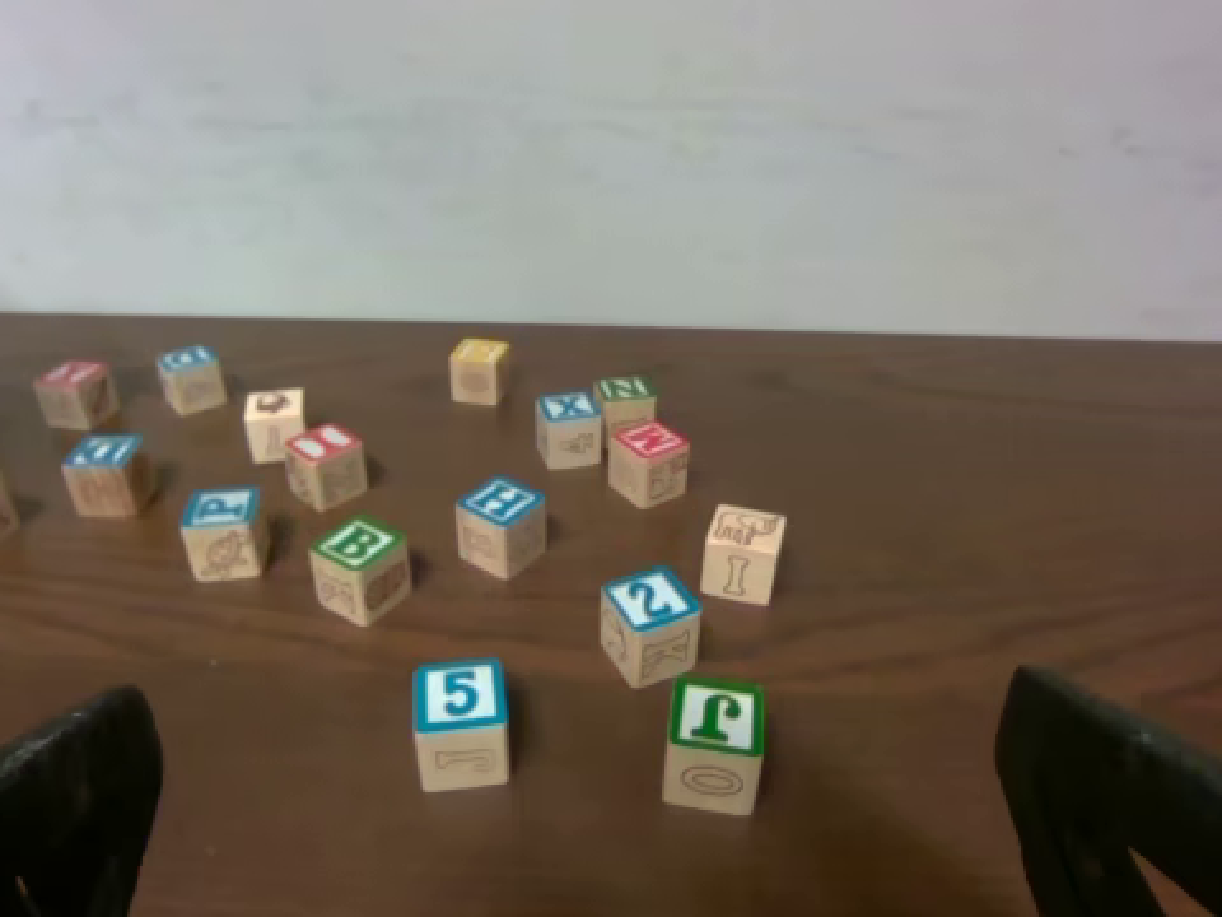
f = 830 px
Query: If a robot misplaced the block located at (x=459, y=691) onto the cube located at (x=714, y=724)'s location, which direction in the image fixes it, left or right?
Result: Left
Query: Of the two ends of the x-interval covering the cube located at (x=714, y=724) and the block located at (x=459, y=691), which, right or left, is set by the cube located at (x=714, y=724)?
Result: Right
